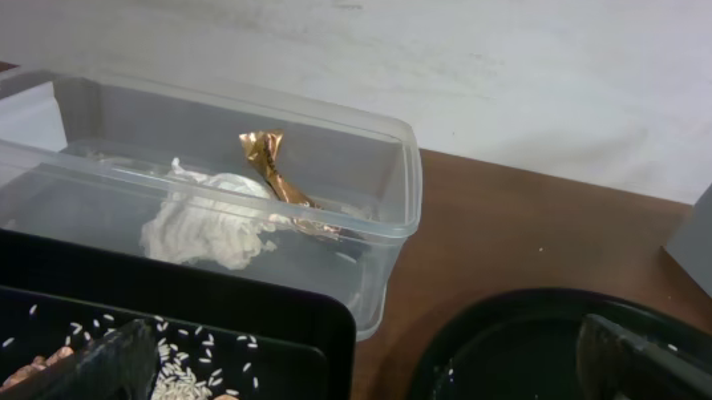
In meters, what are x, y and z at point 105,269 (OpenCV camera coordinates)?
(-0.161, 0.044, 0.283)

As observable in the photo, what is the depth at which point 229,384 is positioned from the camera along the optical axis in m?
0.266

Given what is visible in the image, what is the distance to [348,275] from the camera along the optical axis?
294 mm

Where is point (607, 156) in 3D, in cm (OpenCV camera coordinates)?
(38.1, -6.6, 63.3)

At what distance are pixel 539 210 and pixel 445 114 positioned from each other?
0.186 metres

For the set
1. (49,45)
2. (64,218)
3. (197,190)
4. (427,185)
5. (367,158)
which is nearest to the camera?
(197,190)

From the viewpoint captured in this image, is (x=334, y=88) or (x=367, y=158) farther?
(x=334, y=88)

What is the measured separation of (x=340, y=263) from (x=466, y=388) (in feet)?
0.402

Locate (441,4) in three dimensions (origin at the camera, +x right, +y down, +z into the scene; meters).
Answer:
(0.109, -0.247, 0.535)

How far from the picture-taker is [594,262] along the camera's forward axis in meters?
0.468

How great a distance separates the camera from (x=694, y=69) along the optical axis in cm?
55.9

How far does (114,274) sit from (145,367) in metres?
0.222

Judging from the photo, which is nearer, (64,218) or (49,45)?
(64,218)

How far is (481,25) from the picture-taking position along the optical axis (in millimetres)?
545

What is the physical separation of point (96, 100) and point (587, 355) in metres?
0.465

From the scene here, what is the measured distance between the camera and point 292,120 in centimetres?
42.3

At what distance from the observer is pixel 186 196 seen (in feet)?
0.863

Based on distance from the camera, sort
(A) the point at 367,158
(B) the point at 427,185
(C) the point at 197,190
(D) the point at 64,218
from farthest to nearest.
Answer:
(B) the point at 427,185 → (A) the point at 367,158 → (D) the point at 64,218 → (C) the point at 197,190

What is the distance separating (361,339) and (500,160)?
42.6 cm

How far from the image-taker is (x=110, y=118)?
43.5cm

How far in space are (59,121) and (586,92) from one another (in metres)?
0.622

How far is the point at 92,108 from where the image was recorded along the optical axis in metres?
0.423

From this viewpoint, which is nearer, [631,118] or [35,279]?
[35,279]
